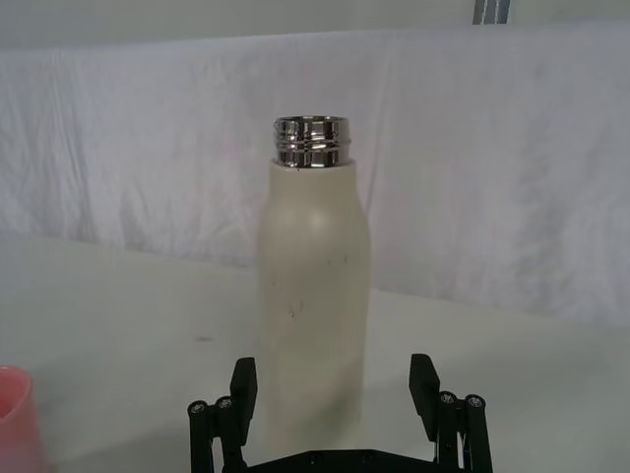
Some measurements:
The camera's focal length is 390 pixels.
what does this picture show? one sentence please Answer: a cream-colored bottle with a shiny metal neck stands on a white table between black gripper fingers, with part of a pink object at the left edge and a white cloth behind.
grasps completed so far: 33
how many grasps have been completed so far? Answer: 33 grasps have been completed so far.
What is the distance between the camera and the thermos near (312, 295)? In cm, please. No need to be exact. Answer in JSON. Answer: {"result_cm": 20}
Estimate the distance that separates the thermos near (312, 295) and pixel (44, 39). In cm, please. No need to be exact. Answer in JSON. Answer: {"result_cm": 106}
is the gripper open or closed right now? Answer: the gripper is open, with its two fingers spread apart.
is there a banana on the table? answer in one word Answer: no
